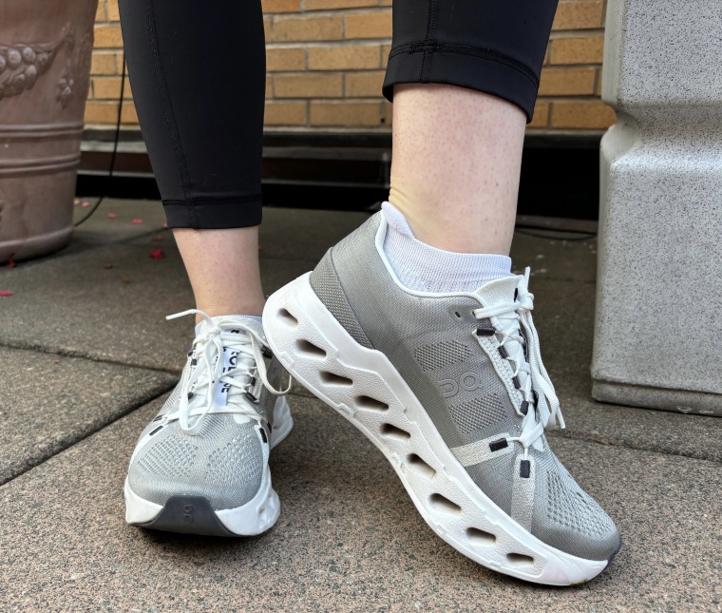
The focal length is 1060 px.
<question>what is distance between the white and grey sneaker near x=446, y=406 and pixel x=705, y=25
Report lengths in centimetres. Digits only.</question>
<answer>34.6</answer>
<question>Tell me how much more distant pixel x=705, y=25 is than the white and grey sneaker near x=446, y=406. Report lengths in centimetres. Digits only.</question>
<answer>11.7</answer>
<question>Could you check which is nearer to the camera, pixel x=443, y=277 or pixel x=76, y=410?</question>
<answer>pixel x=443, y=277</answer>
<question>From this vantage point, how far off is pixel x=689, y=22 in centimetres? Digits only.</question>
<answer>76.2</answer>
